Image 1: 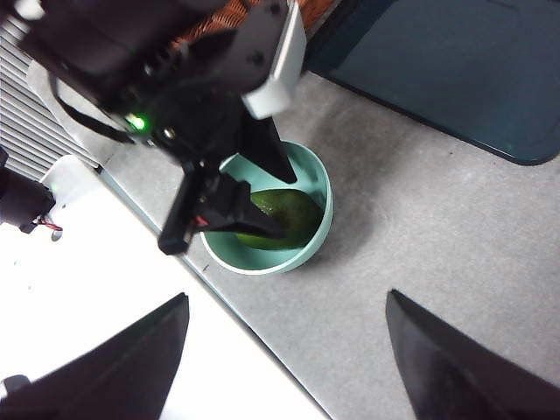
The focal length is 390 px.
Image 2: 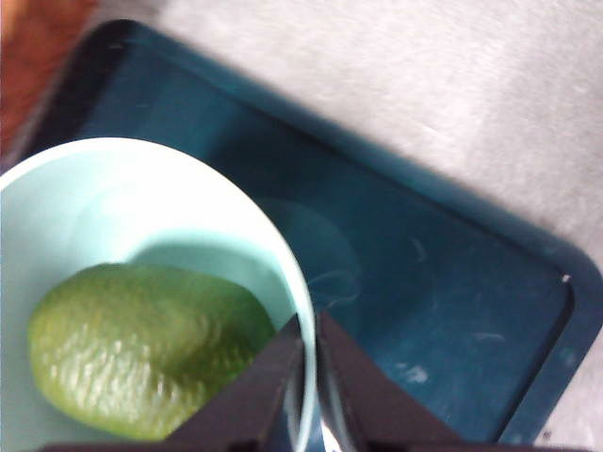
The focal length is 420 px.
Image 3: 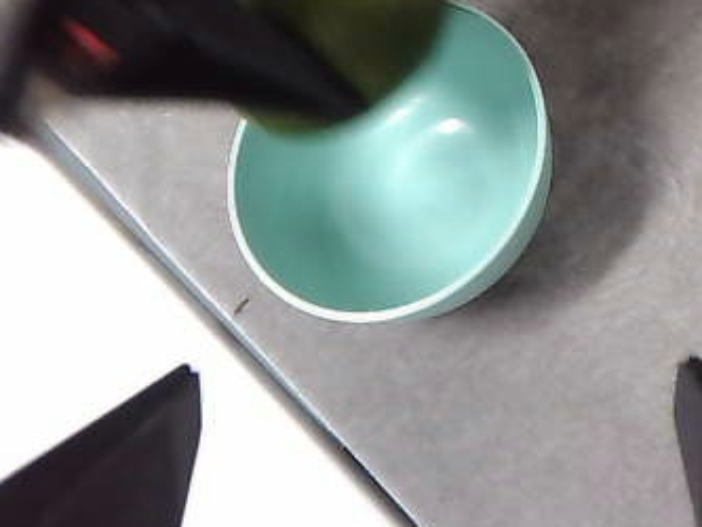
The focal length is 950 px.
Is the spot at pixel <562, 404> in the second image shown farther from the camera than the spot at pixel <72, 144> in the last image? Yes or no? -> no
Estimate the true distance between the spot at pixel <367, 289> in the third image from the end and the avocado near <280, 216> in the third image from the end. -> about 9.2 cm
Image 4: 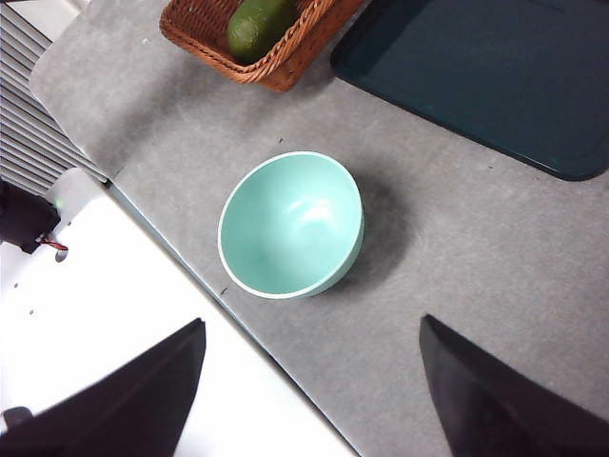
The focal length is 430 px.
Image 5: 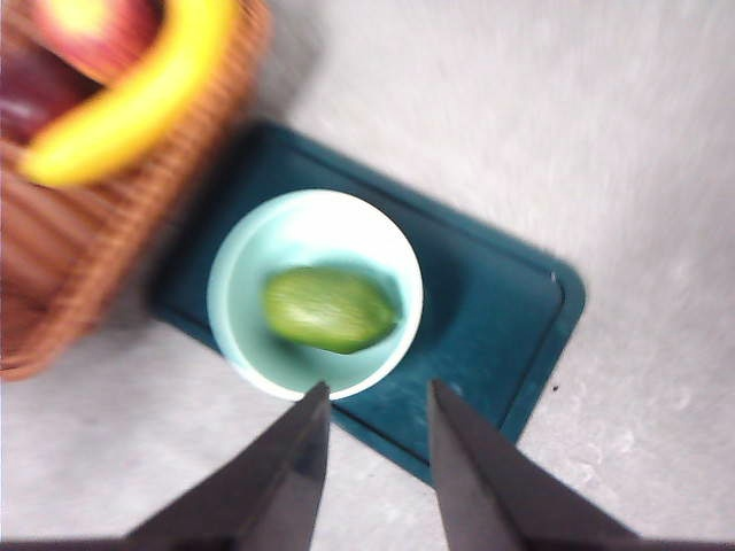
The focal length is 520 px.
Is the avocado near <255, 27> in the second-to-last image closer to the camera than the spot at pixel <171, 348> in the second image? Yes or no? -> no
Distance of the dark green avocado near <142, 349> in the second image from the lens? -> about 12.4 cm
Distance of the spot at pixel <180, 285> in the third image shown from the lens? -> about 42.1 cm
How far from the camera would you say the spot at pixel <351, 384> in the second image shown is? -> about 8.2 cm
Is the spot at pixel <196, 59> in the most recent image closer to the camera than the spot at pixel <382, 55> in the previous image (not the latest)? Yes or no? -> yes
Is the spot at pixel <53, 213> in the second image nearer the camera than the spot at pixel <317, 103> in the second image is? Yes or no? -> yes
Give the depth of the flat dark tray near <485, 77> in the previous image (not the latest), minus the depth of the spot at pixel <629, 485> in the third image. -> 5.1 cm
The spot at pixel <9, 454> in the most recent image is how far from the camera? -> about 35.9 cm
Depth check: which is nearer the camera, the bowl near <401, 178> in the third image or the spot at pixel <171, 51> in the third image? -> the spot at pixel <171, 51> in the third image
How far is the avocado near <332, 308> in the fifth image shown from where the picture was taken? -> about 29.2 cm
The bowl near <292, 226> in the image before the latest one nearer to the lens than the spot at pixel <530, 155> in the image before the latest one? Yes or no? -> no
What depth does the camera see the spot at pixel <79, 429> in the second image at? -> about 15.0 cm
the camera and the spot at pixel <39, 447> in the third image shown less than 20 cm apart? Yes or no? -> no
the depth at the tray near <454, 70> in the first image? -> about 35.7 cm
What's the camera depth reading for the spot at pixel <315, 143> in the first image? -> about 39.2 cm
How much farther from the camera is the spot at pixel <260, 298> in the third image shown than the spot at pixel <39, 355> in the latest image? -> 9.5 cm
